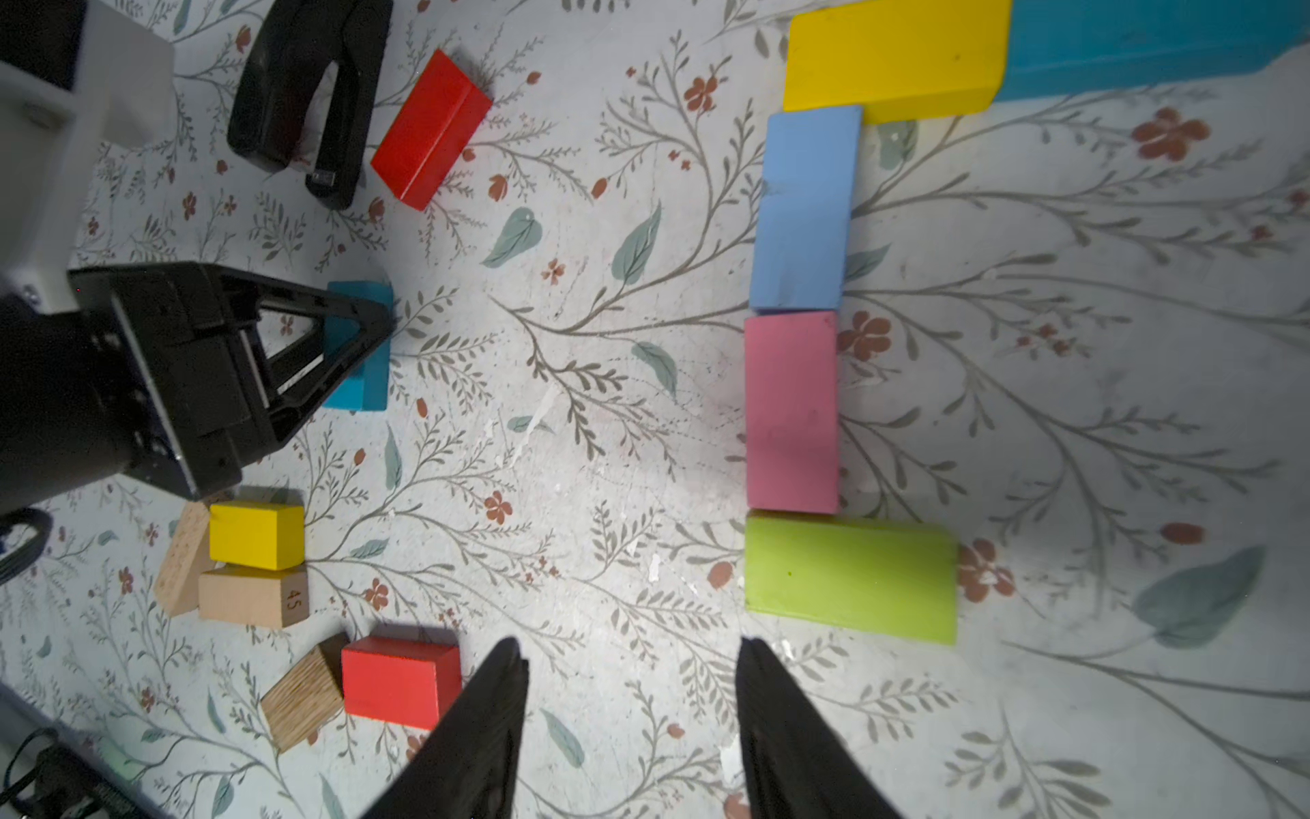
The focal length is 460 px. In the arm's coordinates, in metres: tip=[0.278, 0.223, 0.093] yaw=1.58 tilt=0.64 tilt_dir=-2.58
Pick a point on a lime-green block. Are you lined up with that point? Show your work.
Lime-green block: at (866, 575)
Spot straight below the gripper: (717, 561)
Offset right in the picture ≈ 0.049 m
Offset up in the picture ≈ 0.005 m (measured in the arm's xy plane; from this camera angle, the point appears below the landing spot)
Picture right, in the arm's axes = (cos(yaw), sin(yaw)) = (cos(1.58), sin(1.58)) = (-0.009, 1.000)
Picture up, in the arm's axes = (-sin(yaw), cos(yaw)) = (-1.000, -0.009)
Move = offset right * picture right + offset up * picture up = 0.049 * (-0.009, 1.000) + 0.005 * (-1.000, -0.009) = (-0.005, 0.049) m
New position = tip + move = (0.278, 0.223) + (-0.005, 0.049) = (0.273, 0.272) m
Distance to move = sqrt((-0.005)^2 + 0.049^2) = 0.049 m
Lined up (within 0.02 m)? 0.049 >= 0.02, so no
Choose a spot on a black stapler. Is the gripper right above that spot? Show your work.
Black stapler: at (316, 32)
Spot straight below the gripper: (717, 561)
Offset right in the picture ≈ -0.177 m
Offset up in the picture ≈ 0.218 m
Picture right, in the arm's axes = (cos(yaw), sin(yaw)) = (cos(1.58), sin(1.58)) = (-0.009, 1.000)
Picture up, in the arm's axes = (-sin(yaw), cos(yaw)) = (-1.000, -0.009)
Move = offset right * picture right + offset up * picture up = -0.177 * (-0.009, 1.000) + 0.218 * (-1.000, -0.009) = (-0.216, -0.179) m
New position = tip + move = (0.278, 0.223) + (-0.216, -0.179) = (0.062, 0.044) m
Distance to move = sqrt((-0.216)^2 + (-0.179)^2) = 0.281 m
Lined up (within 0.02 m)? 0.281 >= 0.02, so no
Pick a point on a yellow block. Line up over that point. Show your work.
Yellow block: at (907, 58)
Spot straight below the gripper: (717, 561)
Offset right in the picture ≈ 0.064 m
Offset up in the picture ≈ 0.151 m
Picture right, in the arm's axes = (cos(yaw), sin(yaw)) = (cos(1.58), sin(1.58)) = (-0.009, 1.000)
Picture up, in the arm's axes = (-sin(yaw), cos(yaw)) = (-1.000, -0.009)
Move = offset right * picture right + offset up * picture up = 0.064 * (-0.009, 1.000) + 0.151 * (-1.000, -0.009) = (-0.152, 0.063) m
New position = tip + move = (0.278, 0.223) + (-0.152, 0.063) = (0.126, 0.286) m
Distance to move = sqrt((-0.152)^2 + 0.063^2) = 0.165 m
Lined up before the move (within 0.02 m)? 0.165 >= 0.02, so no
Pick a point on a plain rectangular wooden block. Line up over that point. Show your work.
Plain rectangular wooden block: at (248, 595)
Spot straight below the gripper: (717, 561)
Offset right in the picture ≈ -0.254 m
Offset up in the picture ≈ -0.039 m
Picture right, in the arm's axes = (cos(yaw), sin(yaw)) = (cos(1.58), sin(1.58)) = (-0.009, 1.000)
Picture up, in the arm's axes = (-sin(yaw), cos(yaw)) = (-1.000, -0.009)
Move = offset right * picture right + offset up * picture up = -0.254 * (-0.009, 1.000) + (-0.039) * (-1.000, -0.009) = (0.041, -0.254) m
New position = tip + move = (0.278, 0.223) + (0.041, -0.254) = (0.319, -0.031) m
Distance to move = sqrt(0.041^2 + (-0.254)^2) = 0.257 m
Lined up before the move (within 0.02 m)? 0.257 >= 0.02, so no
